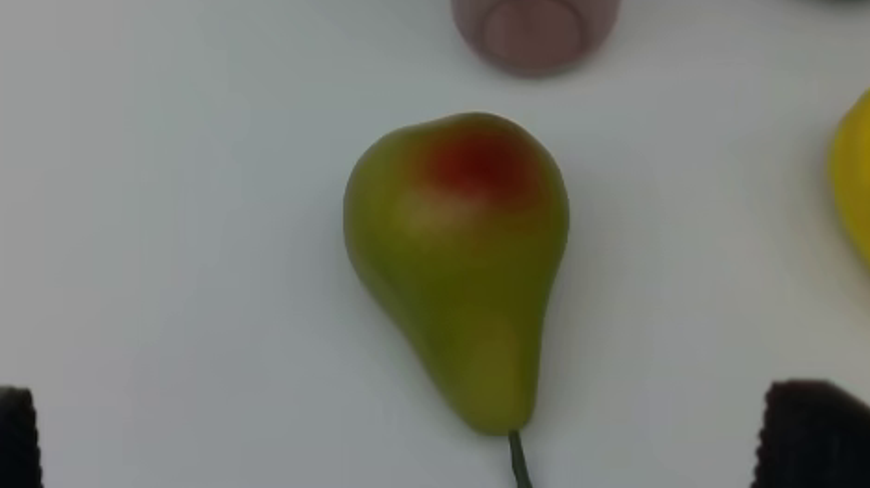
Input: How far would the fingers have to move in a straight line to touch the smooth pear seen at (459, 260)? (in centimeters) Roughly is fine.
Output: 21 cm.
